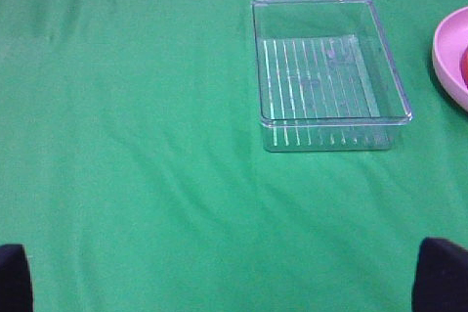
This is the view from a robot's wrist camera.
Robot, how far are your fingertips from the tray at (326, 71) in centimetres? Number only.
44.4
